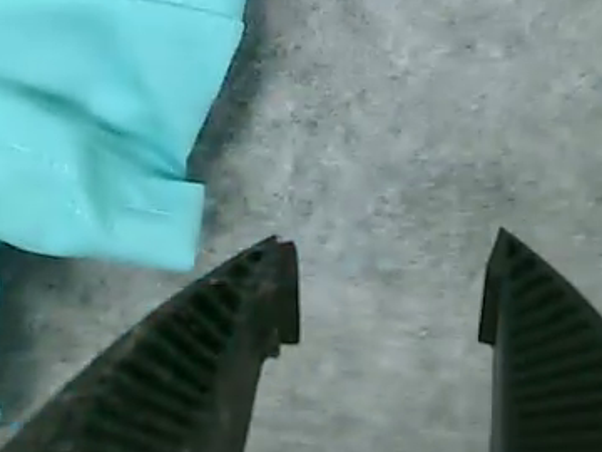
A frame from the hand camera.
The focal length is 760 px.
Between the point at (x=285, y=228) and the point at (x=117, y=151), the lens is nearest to the point at (x=117, y=151).
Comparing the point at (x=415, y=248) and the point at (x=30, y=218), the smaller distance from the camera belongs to the point at (x=30, y=218).
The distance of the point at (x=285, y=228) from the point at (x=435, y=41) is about 6.9 centimetres.
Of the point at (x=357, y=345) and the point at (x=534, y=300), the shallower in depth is the point at (x=534, y=300).
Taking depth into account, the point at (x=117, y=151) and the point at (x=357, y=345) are 9.3 centimetres apart.
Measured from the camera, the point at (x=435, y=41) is 21.4 centimetres away.
